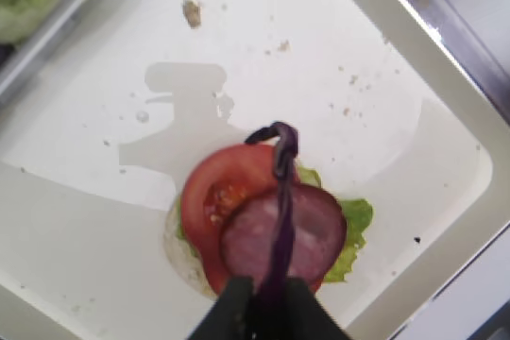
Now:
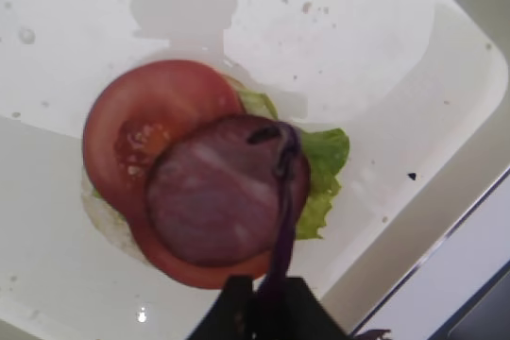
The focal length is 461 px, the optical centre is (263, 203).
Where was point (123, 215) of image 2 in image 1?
[200, 252]
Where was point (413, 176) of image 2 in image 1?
[418, 240]
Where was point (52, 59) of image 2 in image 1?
[157, 131]
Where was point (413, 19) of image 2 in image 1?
[423, 123]
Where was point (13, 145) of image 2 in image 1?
[115, 192]
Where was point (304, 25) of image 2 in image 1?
[343, 122]
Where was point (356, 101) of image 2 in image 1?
[377, 179]
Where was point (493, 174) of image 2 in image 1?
[480, 243]
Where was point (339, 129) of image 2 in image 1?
[363, 200]
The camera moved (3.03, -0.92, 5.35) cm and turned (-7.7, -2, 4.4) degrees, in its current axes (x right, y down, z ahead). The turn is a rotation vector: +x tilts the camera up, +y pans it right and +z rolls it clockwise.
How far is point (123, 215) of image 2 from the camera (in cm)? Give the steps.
Match in image 1: (200, 252)
Lens distortion: small
Without the rotation = (200, 252) rotated by (7.7, 2, -4.4) degrees = (218, 194)
Parallax in x = 218 - 123 = 95 px
Pixels from centre = 218 - 263 = -45 px
Depth = (focal length · move right - pixels from centre · move ahead) / parallax = (461 · 3.03 - (-45) · 5.35) / 95 = (1396.83 - (-240.75)) / 95 = 1637.58 / 95 = 17.2 cm
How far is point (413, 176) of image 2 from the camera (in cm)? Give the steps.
Match in image 1: (418, 240)
Lens distortion: small
Without the rotation = (418, 240) rotated by (7.7, 2, -4.4) degrees = (436, 165)
Parallax in x = 436 - 413 = 23 px
Pixels from centre = 436 - 263 = 173 px
Depth = (focal length · move right - pixels from centre · move ahead) / parallax = (461 · 3.03 - 173 · 5.35) / 23 = (1396.83 - 925.55) / 23 = 471.28 / 23 = 20.5 cm
